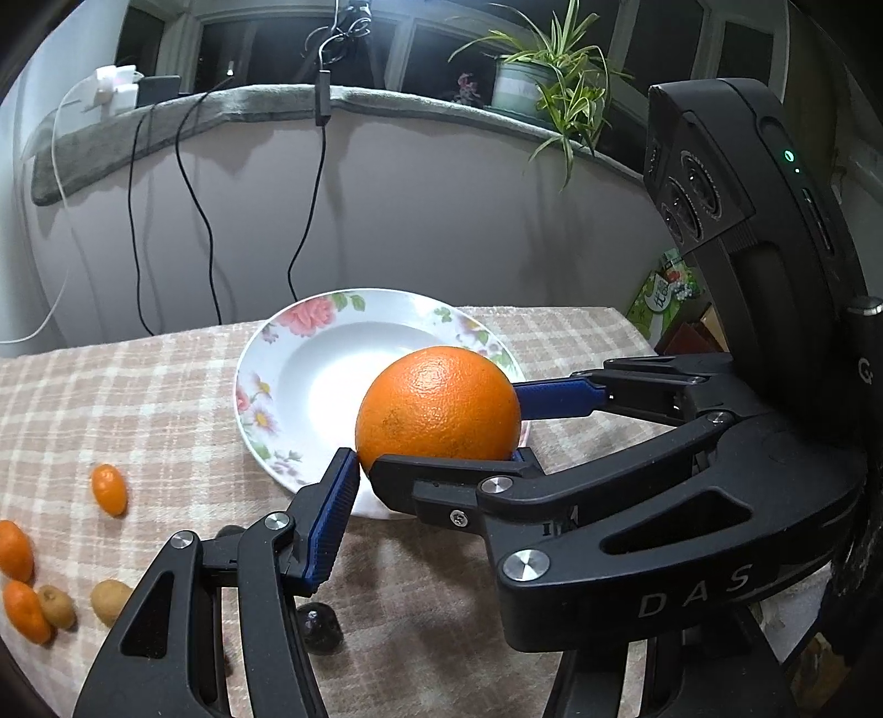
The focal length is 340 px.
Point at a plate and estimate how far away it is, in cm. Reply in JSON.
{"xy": [248, 387], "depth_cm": 16.9}
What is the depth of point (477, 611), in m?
0.133
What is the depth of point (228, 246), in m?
0.350
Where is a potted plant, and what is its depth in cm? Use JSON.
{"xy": [519, 88], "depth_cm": 37.5}
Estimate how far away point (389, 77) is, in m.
0.792
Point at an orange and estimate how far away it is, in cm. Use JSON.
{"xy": [436, 404], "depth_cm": 10.8}
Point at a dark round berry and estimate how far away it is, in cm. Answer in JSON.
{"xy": [317, 621], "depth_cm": 10.3}
